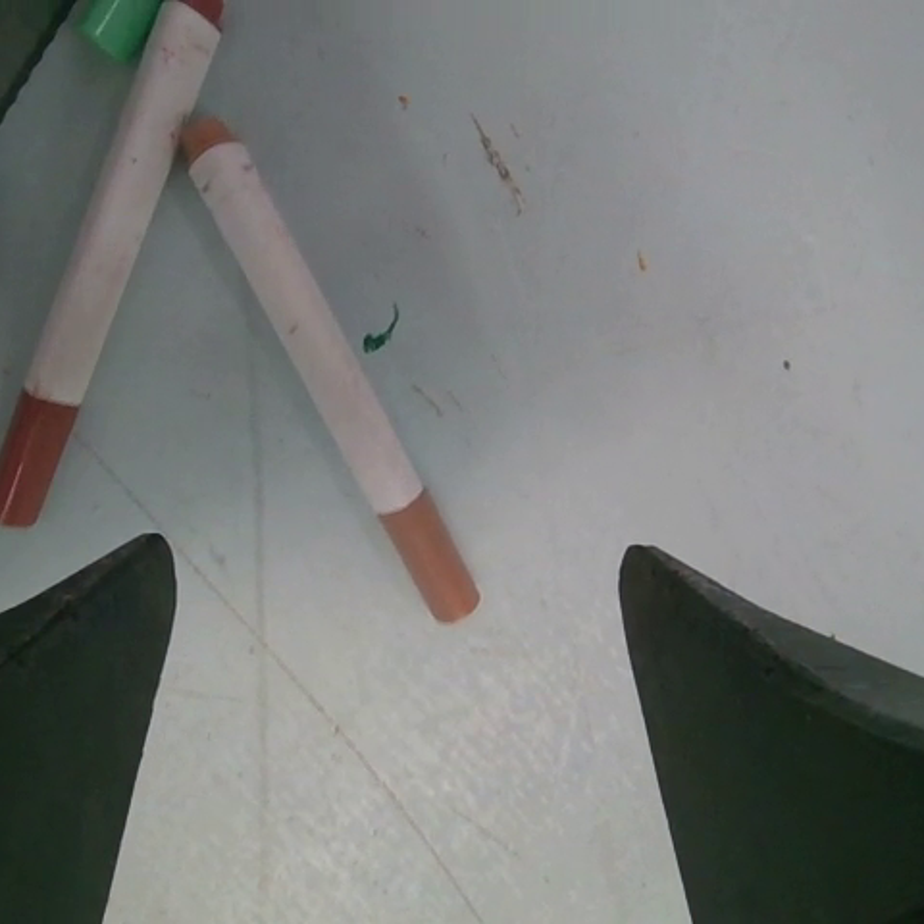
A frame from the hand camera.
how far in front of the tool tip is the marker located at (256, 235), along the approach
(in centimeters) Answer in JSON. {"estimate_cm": 7.1}
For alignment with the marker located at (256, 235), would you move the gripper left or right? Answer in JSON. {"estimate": "left"}
